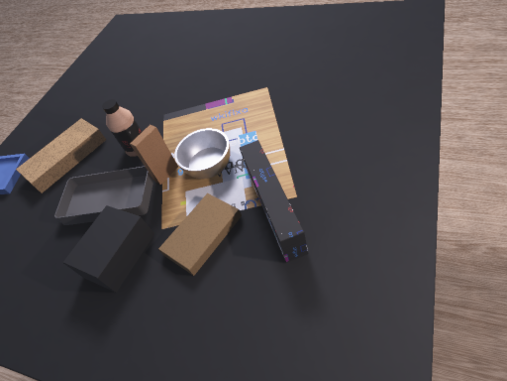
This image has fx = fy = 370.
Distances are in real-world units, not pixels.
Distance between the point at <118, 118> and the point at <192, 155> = 6.5 inches
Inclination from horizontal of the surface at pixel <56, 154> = 1°
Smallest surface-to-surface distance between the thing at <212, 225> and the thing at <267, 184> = 1.6 inches
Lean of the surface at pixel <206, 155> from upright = 90°
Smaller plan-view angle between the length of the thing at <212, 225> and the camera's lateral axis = 54°
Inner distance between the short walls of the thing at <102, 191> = 7.1 inches
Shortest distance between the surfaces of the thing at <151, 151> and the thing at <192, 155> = 0.4 inches
